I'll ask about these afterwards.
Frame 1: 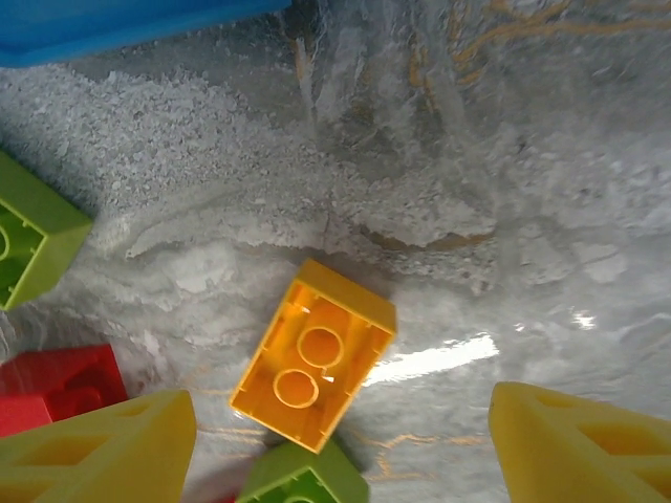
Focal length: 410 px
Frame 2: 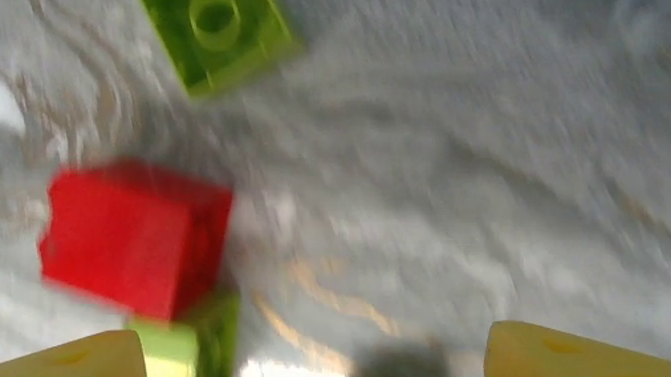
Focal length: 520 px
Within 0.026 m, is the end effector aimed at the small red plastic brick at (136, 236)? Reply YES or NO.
NO
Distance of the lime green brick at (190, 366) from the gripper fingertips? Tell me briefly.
I'd put it at 0.049 m.
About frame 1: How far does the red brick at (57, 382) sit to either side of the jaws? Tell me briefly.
0.088 m left or so.
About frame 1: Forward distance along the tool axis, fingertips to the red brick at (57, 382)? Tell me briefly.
Looks like 0.028 m.
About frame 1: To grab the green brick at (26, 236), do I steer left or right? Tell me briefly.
Should be left.
